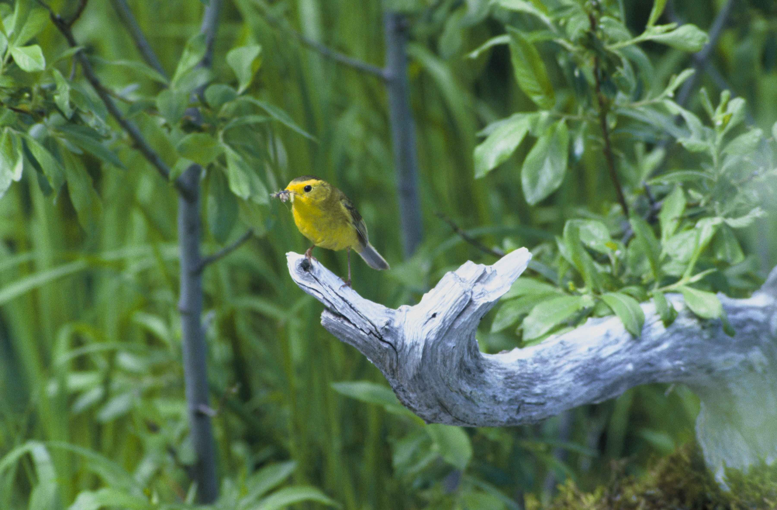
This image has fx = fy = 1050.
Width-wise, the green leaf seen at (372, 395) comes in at 2.1 centimetres.
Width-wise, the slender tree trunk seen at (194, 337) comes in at 2.2 centimetres.
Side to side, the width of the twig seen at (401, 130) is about 2.6 centimetres.
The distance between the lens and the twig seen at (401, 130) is 127.7 centimetres.
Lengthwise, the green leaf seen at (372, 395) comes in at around 8.7 centimetres.
